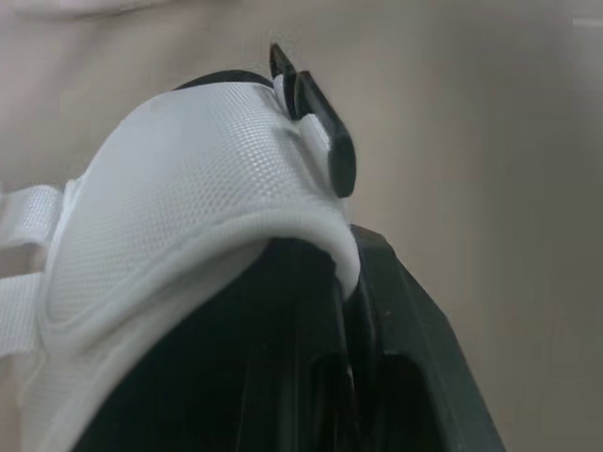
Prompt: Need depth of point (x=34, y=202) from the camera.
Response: about 4.4 inches

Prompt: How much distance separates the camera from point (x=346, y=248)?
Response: about 2.5 inches

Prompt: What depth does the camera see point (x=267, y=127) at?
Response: about 3.0 inches

